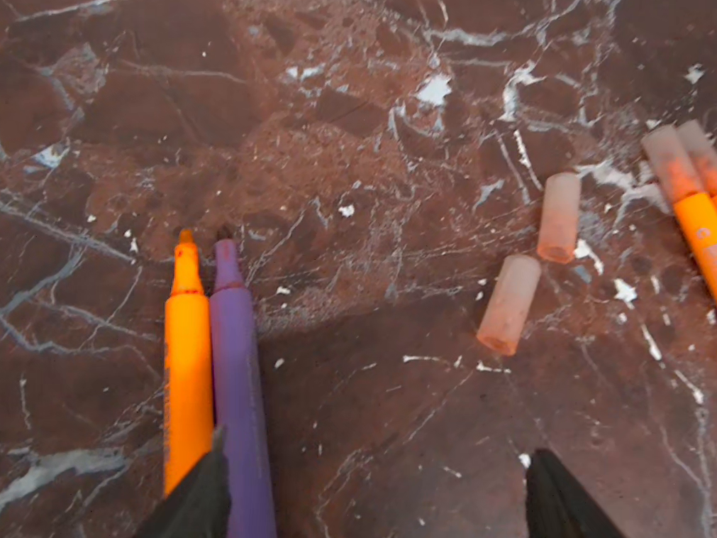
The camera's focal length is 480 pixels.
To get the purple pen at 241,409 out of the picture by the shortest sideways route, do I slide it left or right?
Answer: Left
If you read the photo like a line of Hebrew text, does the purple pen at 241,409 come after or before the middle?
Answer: After
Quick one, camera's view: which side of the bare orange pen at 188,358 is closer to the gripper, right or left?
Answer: Right
